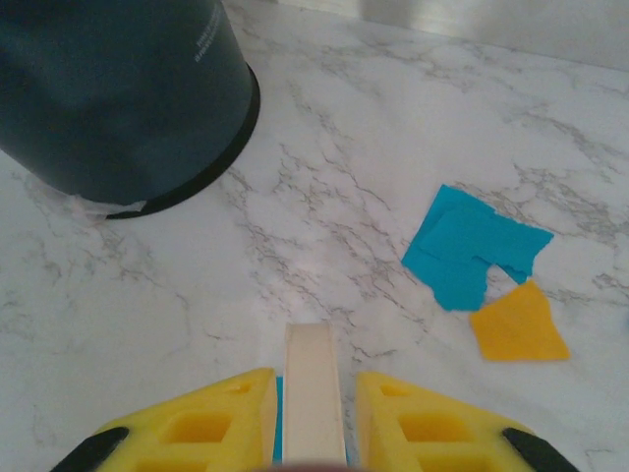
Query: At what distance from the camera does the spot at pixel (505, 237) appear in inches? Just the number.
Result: 11.0
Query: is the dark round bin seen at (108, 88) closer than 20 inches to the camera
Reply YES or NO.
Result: YES
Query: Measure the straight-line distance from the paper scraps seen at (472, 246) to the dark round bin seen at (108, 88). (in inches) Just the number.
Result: 10.6
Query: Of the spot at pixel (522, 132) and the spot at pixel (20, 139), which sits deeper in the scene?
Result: spot at pixel (522, 132)
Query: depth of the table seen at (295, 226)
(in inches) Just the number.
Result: 12.4
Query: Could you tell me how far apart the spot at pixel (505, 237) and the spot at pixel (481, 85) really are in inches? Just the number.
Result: 6.1
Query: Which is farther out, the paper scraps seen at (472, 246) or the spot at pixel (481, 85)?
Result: spot at pixel (481, 85)
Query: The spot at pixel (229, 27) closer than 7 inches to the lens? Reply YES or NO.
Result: NO
